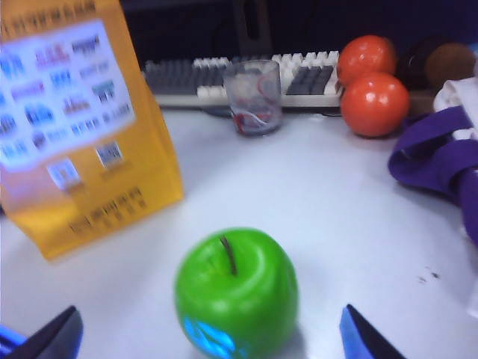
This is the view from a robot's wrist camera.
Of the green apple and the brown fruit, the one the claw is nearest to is the green apple.
